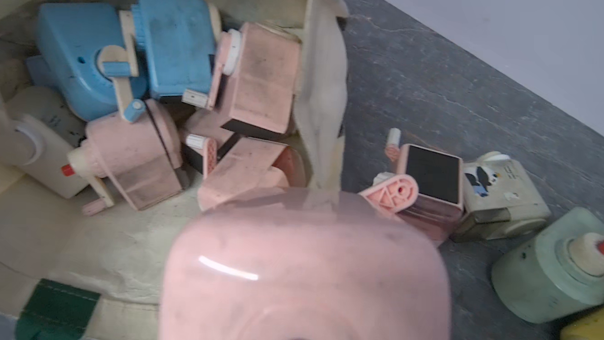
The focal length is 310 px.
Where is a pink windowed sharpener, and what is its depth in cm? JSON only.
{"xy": [304, 336], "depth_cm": 5.6}
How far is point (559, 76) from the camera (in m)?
0.392
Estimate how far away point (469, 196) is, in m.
0.277
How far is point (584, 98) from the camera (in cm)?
38.1
